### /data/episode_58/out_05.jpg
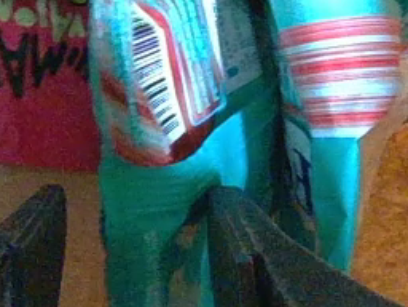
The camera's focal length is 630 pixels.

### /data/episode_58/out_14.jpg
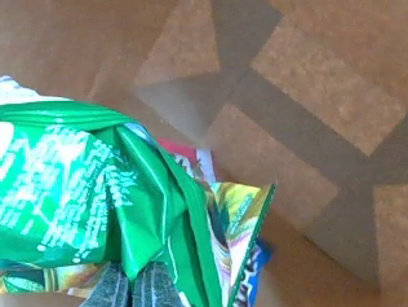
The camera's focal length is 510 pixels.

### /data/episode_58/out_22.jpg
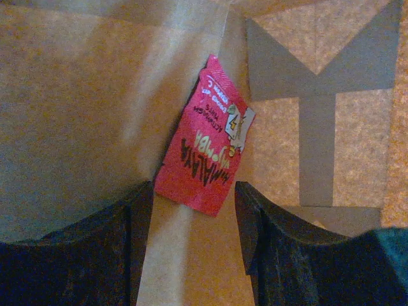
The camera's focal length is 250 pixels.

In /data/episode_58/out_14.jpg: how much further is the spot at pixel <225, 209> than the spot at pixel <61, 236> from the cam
about 2.3 inches
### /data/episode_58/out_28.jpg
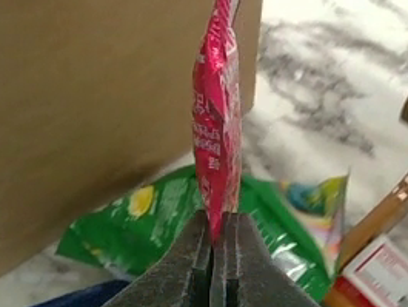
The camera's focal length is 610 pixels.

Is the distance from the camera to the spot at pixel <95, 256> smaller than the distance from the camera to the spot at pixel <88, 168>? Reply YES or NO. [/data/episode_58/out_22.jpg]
YES
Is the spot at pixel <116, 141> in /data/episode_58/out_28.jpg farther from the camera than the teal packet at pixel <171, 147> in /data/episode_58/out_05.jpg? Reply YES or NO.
YES
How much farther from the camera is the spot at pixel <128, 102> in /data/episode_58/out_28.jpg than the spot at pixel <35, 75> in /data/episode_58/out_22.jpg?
9.0 inches
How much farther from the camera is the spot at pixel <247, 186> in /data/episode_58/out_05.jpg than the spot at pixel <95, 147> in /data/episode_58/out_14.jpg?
1.2 inches
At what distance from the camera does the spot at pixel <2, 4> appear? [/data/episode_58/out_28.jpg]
about 9.0 inches
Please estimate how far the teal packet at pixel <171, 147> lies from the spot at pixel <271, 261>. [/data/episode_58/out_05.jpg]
about 2.0 inches
